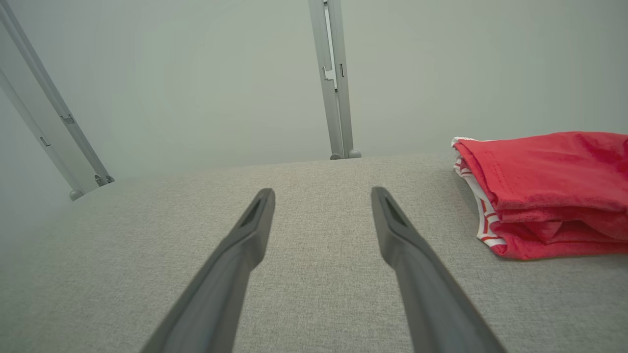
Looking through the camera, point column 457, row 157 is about 14 in away.
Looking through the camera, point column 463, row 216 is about 10 in away.
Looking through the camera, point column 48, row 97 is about 31 in away.
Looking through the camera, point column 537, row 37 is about 21 in away.
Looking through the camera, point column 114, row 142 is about 34 in away.
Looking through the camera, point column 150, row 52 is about 27 in away.
